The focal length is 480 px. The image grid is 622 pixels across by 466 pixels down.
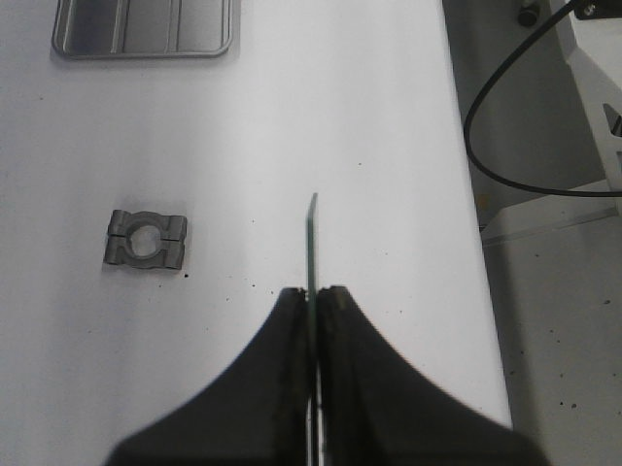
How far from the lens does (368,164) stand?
36.6 centimetres

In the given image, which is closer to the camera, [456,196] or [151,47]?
[456,196]

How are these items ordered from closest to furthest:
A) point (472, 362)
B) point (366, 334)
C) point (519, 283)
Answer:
1. point (366, 334)
2. point (472, 362)
3. point (519, 283)

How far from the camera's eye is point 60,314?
32.9 centimetres

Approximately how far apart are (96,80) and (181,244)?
0.536 ft

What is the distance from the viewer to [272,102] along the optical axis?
38.4 cm

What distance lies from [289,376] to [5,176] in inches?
14.42

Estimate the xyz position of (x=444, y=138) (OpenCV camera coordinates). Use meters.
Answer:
(0.103, -0.057, 0.372)

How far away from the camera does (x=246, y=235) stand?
348 mm

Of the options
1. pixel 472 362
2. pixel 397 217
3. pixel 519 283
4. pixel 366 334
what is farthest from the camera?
pixel 519 283

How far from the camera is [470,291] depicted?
0.33m

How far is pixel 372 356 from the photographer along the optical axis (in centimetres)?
8.6

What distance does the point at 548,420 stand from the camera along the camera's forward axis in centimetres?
63.4

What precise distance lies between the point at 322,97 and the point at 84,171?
0.631 ft

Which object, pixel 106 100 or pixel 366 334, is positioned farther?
pixel 106 100

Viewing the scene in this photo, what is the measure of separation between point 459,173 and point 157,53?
26.0cm

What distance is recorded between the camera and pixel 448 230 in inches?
13.70

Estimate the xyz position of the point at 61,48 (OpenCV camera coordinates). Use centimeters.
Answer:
(-20.5, -13.4, 39.3)

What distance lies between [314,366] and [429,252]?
0.25 meters

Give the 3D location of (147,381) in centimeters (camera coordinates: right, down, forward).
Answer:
(-10.8, 11.2, 31.6)

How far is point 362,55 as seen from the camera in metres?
0.40

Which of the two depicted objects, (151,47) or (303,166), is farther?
(151,47)

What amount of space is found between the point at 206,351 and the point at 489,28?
1.28 meters
